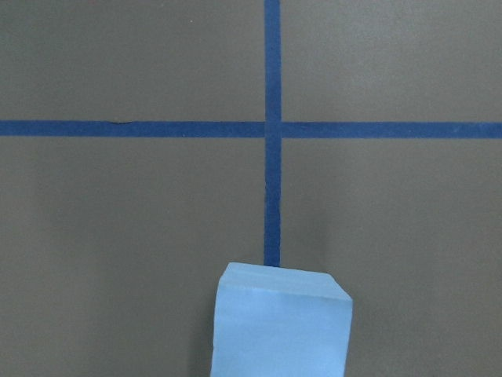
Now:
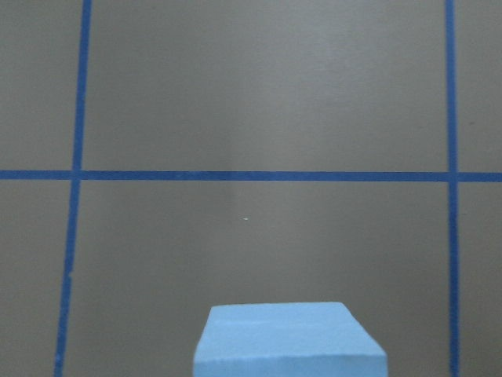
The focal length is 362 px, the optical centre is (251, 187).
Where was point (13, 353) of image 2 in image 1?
out of view
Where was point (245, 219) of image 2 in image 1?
out of view
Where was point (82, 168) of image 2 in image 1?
[284, 118]
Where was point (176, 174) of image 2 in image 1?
[447, 129]
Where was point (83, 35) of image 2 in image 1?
out of view
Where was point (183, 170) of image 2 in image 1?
[460, 122]
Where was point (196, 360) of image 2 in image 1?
moved
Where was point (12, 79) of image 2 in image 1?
out of view
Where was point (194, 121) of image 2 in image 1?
[476, 35]
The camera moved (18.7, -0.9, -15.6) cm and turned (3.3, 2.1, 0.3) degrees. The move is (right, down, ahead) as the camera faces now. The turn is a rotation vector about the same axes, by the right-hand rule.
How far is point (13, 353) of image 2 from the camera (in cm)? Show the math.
Match in image 1: out of view, so can't triangulate
Depth ≈ 36.2 cm
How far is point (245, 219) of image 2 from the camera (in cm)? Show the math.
Match in image 1: out of view, so can't triangulate
Depth ≈ 37.3 cm
